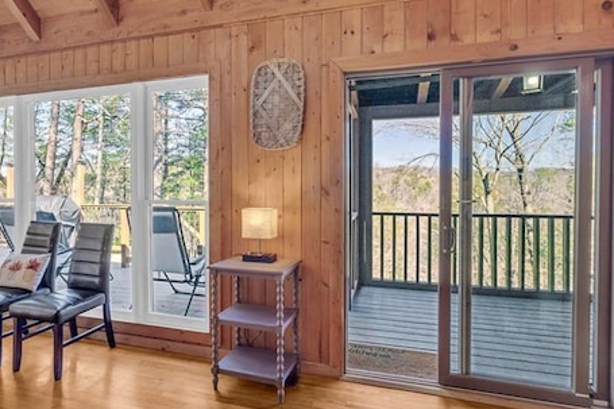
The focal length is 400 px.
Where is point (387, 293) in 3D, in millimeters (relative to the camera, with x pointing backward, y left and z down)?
(-5001, -984, 1091)

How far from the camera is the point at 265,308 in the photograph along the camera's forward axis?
2796 mm

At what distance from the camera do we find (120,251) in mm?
3590

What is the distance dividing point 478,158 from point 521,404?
59.7 inches

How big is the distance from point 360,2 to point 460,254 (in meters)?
1.80

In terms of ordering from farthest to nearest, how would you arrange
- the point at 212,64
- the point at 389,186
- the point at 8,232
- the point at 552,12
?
the point at 389,186 > the point at 8,232 > the point at 212,64 > the point at 552,12

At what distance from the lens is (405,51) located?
258 centimetres

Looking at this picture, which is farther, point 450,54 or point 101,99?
point 101,99

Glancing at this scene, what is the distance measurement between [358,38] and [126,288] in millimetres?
2997

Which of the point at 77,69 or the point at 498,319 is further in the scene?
the point at 77,69

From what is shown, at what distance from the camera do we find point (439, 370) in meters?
2.72

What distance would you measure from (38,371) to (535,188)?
3593 mm

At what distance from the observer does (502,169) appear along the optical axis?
260 centimetres

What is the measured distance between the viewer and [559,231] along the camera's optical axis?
8.39 feet

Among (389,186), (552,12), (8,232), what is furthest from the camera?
(389,186)

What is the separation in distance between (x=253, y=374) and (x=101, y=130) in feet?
8.13

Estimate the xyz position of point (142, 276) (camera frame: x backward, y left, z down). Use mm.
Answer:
(-3353, 1424, 613)

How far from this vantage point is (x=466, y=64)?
2.53m

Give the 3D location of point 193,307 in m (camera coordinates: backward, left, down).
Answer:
(-3.37, 0.98, 0.87)

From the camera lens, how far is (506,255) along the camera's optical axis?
265 cm

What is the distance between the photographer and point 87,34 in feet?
10.6

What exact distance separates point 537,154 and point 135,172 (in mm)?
2989

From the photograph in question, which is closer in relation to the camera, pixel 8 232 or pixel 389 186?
pixel 8 232
